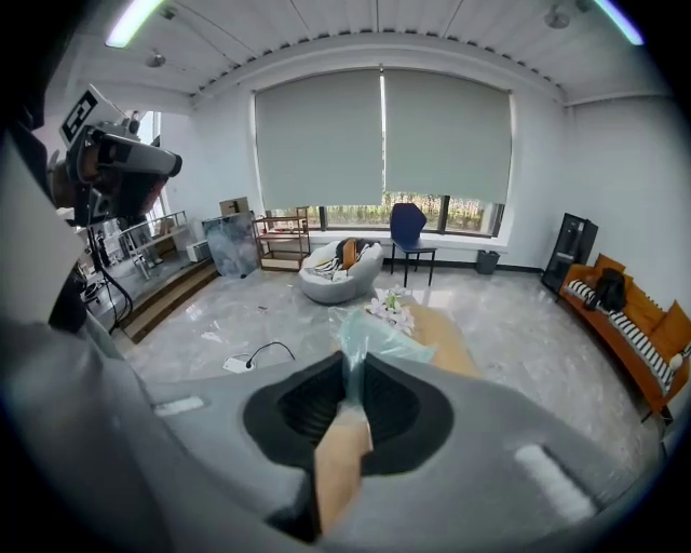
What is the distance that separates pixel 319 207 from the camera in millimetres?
2230

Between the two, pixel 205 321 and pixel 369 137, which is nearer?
pixel 205 321

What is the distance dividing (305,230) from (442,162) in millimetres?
2031

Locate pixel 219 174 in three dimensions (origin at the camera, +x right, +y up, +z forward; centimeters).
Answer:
(-201.3, 150.9, 190.5)

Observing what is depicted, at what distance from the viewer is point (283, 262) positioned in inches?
81.69

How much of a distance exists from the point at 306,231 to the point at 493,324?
2395 mm

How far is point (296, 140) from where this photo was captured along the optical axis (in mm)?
1770

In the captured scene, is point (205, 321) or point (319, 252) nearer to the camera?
point (205, 321)

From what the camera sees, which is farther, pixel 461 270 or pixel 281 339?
pixel 461 270

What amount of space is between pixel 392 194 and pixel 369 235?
66.1cm

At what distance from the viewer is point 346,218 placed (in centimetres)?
236.0

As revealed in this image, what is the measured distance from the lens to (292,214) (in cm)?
237.1

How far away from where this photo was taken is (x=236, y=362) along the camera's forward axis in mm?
912

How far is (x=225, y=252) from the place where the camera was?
186.1 centimetres

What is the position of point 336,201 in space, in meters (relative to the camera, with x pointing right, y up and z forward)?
(-0.180, 0.956, 2.109)

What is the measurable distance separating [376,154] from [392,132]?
0.353 meters

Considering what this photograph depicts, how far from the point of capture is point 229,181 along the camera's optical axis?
6.421 feet
